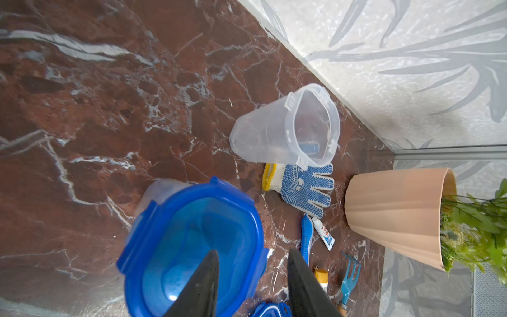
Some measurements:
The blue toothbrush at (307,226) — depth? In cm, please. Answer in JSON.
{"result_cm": 36.9}
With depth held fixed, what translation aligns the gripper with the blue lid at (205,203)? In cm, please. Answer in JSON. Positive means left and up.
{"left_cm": 2.9, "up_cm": 1.4}
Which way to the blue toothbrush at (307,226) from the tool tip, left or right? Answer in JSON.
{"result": "right"}
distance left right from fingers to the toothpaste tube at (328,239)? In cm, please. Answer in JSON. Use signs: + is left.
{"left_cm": -18.0}
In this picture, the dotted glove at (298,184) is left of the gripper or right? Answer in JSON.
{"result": "right"}
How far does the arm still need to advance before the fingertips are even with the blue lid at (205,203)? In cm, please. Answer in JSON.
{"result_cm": 2.5}
